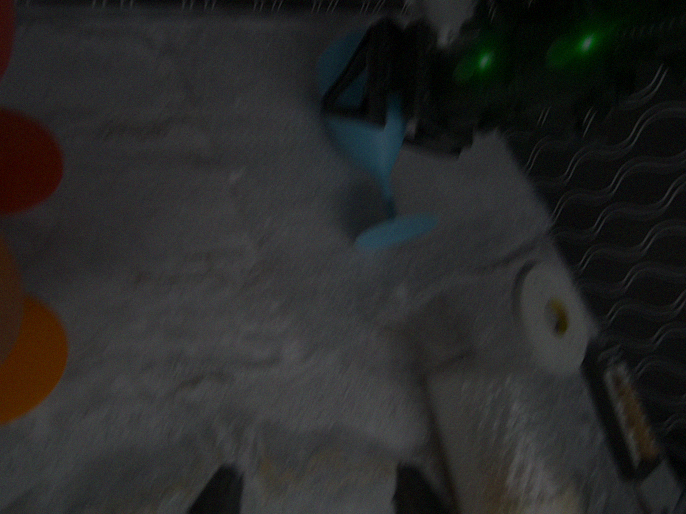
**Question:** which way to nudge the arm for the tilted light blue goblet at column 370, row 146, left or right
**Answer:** Right.

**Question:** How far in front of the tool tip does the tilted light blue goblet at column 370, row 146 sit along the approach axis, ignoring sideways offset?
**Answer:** About 10.9 inches.

